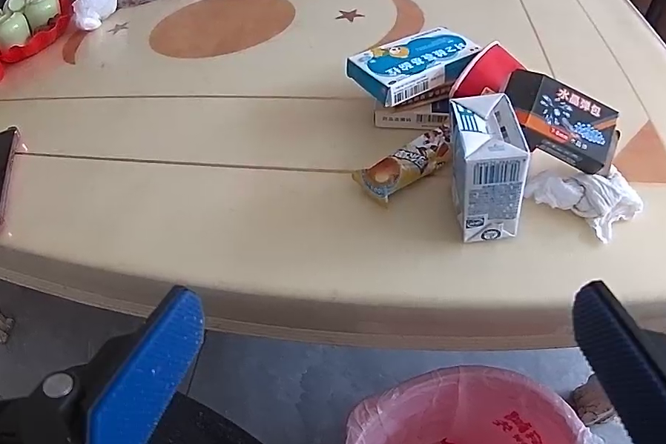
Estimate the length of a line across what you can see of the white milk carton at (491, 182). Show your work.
Real size ≈ 10.1 cm
Opposite edges: (489, 94), (493, 240)
Apparent size = √((493 − 489)² + (240 − 94)²) = 146 px
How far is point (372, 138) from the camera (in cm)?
39.9
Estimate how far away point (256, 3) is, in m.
0.61
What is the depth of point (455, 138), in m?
0.29
